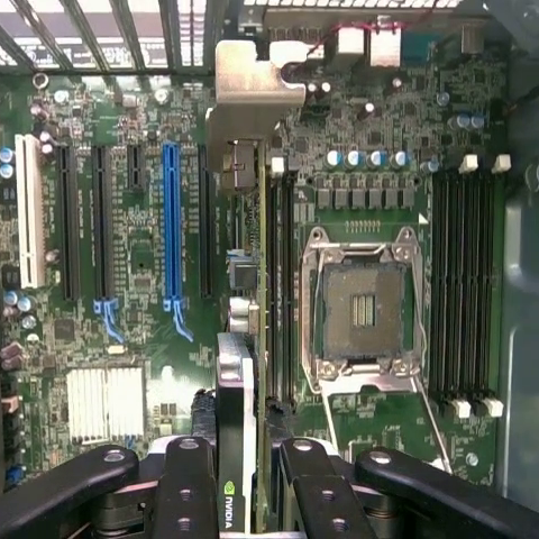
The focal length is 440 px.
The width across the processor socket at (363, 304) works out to eight centimetres.
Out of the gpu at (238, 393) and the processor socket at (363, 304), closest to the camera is the gpu.
